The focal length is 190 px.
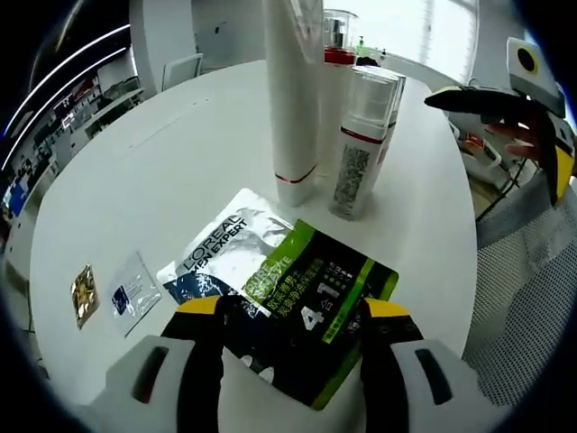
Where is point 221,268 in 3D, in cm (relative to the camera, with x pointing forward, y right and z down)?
(13.5, -5.5, 4.0)

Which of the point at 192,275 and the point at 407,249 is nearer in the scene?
the point at 192,275

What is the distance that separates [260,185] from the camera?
0.642 feet

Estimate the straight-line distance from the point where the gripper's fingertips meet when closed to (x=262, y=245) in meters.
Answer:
0.042

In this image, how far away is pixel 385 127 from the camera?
9.8cm

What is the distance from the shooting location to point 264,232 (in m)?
0.157

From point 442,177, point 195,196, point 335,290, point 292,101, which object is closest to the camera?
point 292,101

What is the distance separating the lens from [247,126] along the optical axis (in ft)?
0.917

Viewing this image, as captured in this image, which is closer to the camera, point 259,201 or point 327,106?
point 327,106

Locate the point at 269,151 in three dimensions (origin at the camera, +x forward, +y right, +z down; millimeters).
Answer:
(234, -30, -83)

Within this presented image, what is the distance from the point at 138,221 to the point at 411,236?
292 mm

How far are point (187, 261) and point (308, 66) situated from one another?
0.166m

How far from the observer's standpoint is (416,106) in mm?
436

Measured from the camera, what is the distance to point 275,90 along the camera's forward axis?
0.095 m

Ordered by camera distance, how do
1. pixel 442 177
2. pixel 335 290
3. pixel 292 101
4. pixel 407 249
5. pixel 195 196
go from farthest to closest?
pixel 442 177, pixel 195 196, pixel 407 249, pixel 335 290, pixel 292 101

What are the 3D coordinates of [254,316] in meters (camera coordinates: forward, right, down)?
(0.115, -0.026, 0.068)

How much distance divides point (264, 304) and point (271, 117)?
0.413 feet

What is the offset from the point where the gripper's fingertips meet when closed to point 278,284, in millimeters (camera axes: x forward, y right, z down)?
(5, -8, -2)

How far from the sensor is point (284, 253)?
5.69 inches

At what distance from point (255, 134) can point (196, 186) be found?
12.0 centimetres

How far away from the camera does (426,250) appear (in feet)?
0.485

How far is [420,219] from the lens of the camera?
0.170 metres

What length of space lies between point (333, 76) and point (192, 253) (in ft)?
0.599

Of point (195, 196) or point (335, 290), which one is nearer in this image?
point (335, 290)

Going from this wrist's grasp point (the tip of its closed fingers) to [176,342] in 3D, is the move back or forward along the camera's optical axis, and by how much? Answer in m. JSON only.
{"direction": "back", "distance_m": 0.068}

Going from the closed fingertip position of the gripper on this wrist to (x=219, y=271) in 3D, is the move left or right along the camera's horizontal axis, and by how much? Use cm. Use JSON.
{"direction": "left", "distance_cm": 5.3}

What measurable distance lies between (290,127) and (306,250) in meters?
0.090
